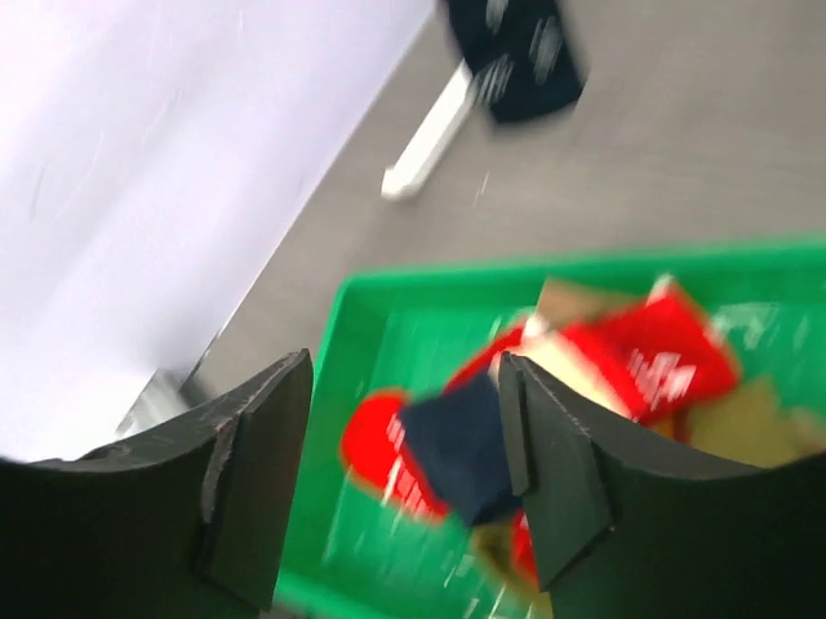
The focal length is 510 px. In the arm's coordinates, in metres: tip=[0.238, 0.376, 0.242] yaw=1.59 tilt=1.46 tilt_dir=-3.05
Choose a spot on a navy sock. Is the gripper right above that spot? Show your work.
Navy sock: at (465, 445)
Going straight down, the gripper lands at: (611, 503)
Offset right in the image ≈ -0.049 m
Offset up in the image ≈ 0.020 m
Image right, in the arm's axes = (cos(yaw), sin(yaw)) = (cos(1.59), sin(1.59)) = (-0.019, 1.000)
Image up, in the arm's axes = (-sin(yaw), cos(yaw)) = (-1.000, -0.019)
Move = offset right * image right + offset up * image up = -0.049 * (-0.019, 1.000) + 0.020 * (-1.000, -0.019) = (-0.019, -0.049) m
Goal = tip + move = (0.238, 0.376) + (-0.019, -0.049) = (0.219, 0.327) m
Distance to move = sqrt((-0.019)^2 + (-0.049)^2) = 0.053 m
Lined up (within 0.02 m)? 0.053 >= 0.02, so no
